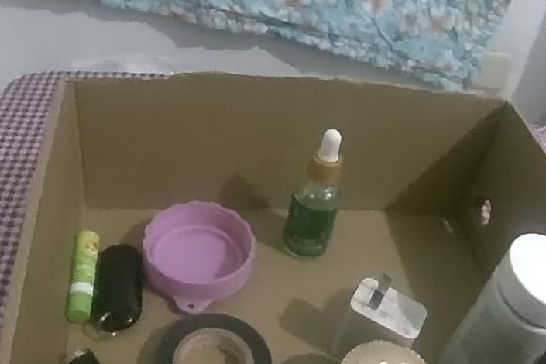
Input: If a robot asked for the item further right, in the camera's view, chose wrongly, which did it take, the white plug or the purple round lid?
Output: the purple round lid
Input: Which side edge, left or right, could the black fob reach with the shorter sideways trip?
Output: left
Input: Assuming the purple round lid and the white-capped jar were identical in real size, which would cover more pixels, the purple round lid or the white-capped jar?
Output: the white-capped jar
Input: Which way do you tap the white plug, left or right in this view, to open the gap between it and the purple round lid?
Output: right
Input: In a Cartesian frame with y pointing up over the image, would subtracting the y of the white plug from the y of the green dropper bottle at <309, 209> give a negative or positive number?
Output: positive
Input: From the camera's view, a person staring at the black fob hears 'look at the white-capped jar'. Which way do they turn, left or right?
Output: right
